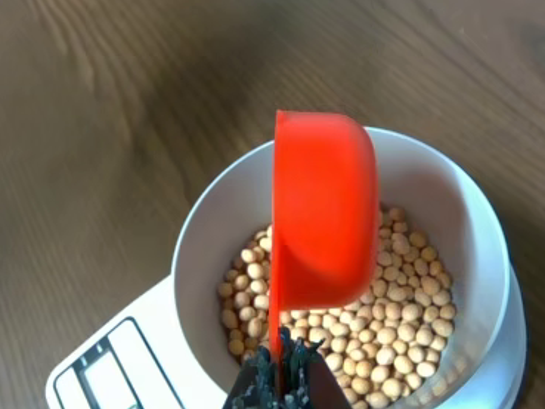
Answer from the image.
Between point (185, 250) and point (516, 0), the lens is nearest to point (185, 250).
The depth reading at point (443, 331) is 19 cm.
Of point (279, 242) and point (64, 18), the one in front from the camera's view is point (279, 242).
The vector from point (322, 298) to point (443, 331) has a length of 8 cm.
